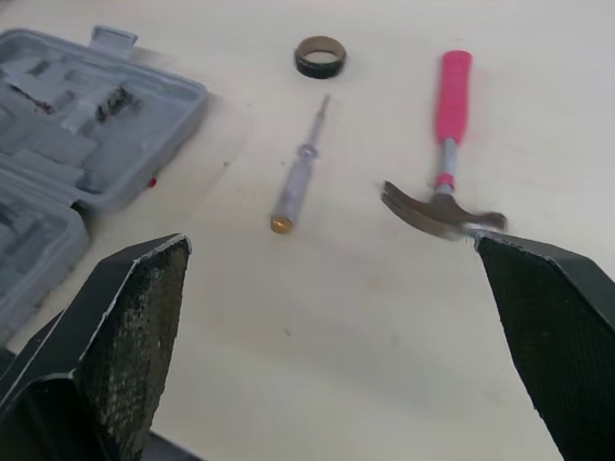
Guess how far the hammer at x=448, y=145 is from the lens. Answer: About 288 millimetres
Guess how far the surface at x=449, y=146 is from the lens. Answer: About 288 millimetres
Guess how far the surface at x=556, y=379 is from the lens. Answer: About 74 millimetres
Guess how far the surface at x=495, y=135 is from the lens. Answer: About 303 millimetres
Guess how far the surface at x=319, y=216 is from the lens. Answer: About 262 millimetres
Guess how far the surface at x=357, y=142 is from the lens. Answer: About 299 millimetres
